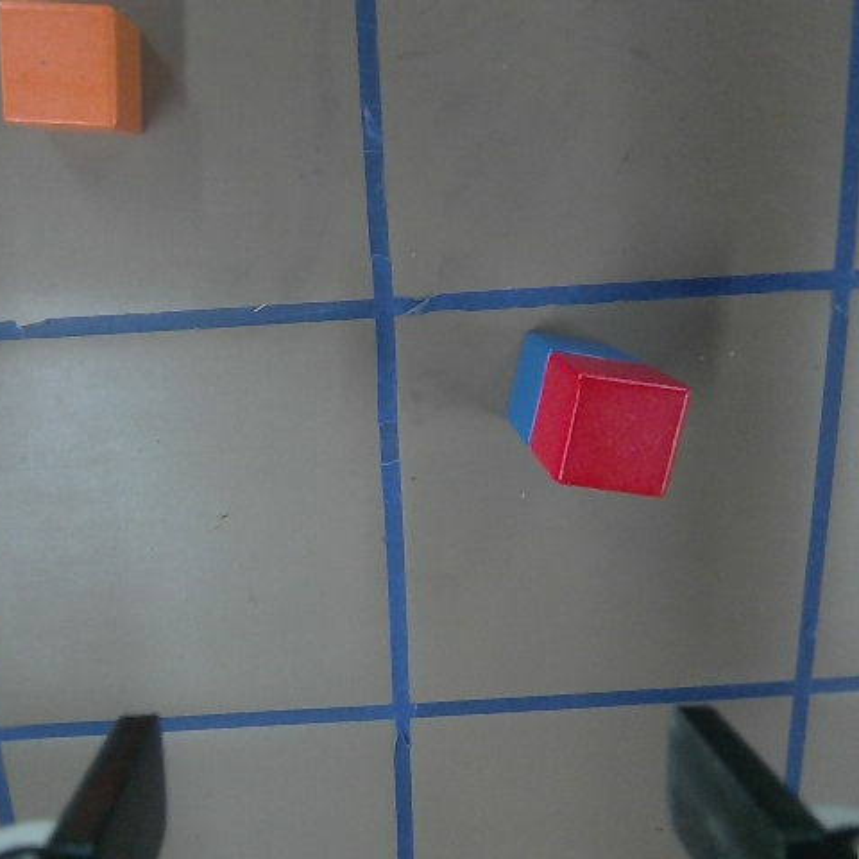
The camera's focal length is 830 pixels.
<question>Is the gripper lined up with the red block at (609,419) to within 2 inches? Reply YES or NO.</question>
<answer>NO</answer>
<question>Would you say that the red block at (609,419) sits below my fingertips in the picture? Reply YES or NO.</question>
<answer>NO.</answer>
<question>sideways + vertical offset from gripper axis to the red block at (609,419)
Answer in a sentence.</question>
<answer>The in-plane displacement from the gripper axis to the red block at (609,419) amounts to 3.8 inches right and 1.6 inches up.</answer>
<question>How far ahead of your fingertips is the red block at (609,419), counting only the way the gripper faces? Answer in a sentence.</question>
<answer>Measured along the approach axis, the fingertips are short of the red block at (609,419) by 7.5 inches.</answer>
